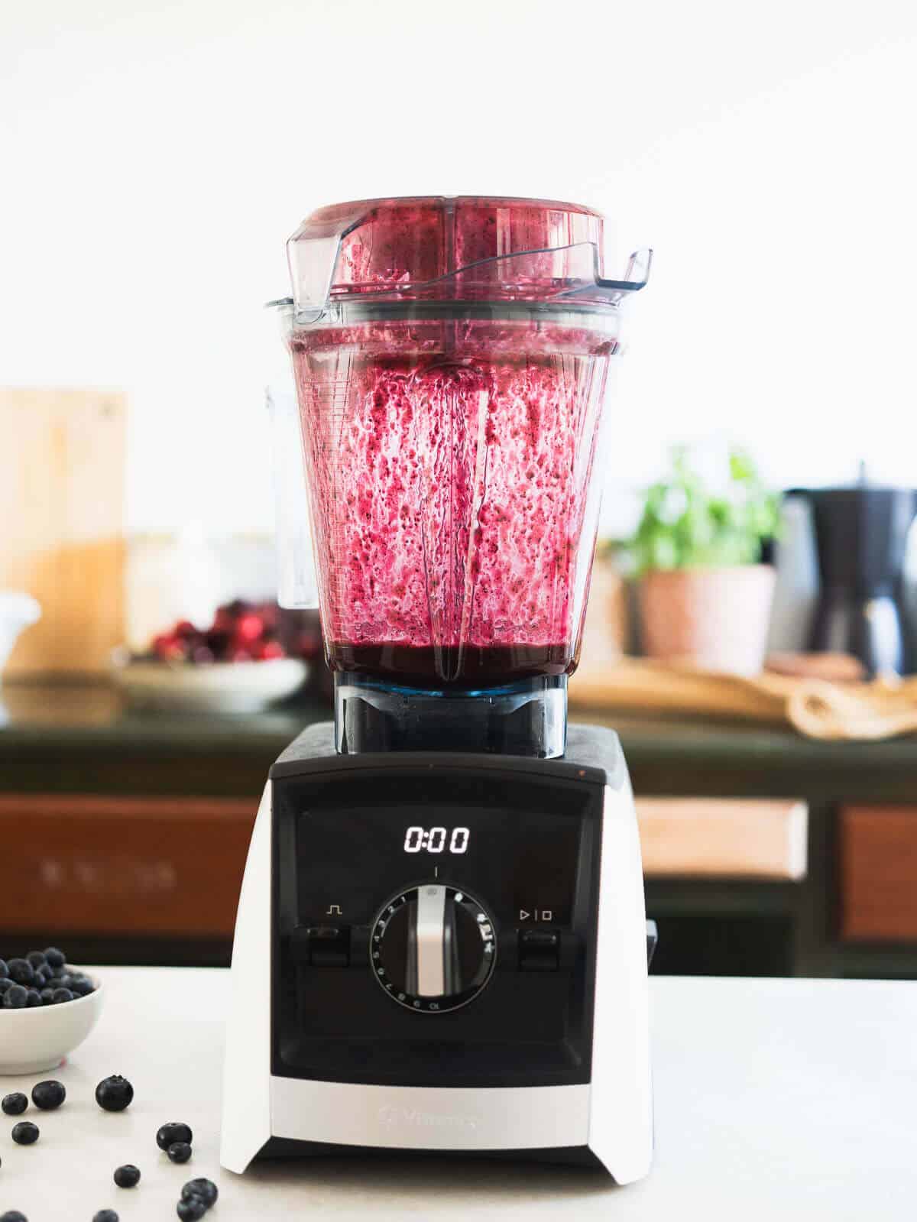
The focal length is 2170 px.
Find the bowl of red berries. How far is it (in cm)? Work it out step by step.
Position in the image: (214, 665)
Opposite edges: (116, 679), (302, 660)
Size in the image = √((302 − 116)² + (679 − 660)²) = 187 px
Actual size ≈ 16.6 cm
Distance = focal length × actual size / size in the image = 2170 × 16.6 / 187 = 192.6 cm
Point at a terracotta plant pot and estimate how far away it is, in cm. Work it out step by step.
Position in the image: (708, 616)
Opposite edges: (639, 615), (769, 617)
Size in the image = √((769 − 639)² + (617 − 615)²) = 130 px
Actual size ≈ 12.4 cm
Distance = focal length × actual size / size in the image = 2170 × 12.4 / 130 = 207.0 cm
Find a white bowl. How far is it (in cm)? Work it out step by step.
Position in the image: (209, 685)
Opposite edges: (119, 685), (302, 682)
Size in the image = √((302 − 119)² + (685 − 682)²) = 183 px
Actual size ≈ 16.1 cm
Distance = focal length × actual size / size in the image = 2170 × 16.1 / 183 = 190.9 cm
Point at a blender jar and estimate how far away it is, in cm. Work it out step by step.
Position in the image: (452, 461)
Opposite edges: (452, 749), (458, 197)
Size in the image = √((458 − 452)² + (749 − 197)²) = 552 px
Actual size ≈ 26.3 cm
Distance = focal length × actual size / size in the image = 2170 × 26.3 / 552 = 103.4 cm
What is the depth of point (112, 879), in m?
1.78
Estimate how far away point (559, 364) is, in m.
1.04
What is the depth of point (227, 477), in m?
2.23
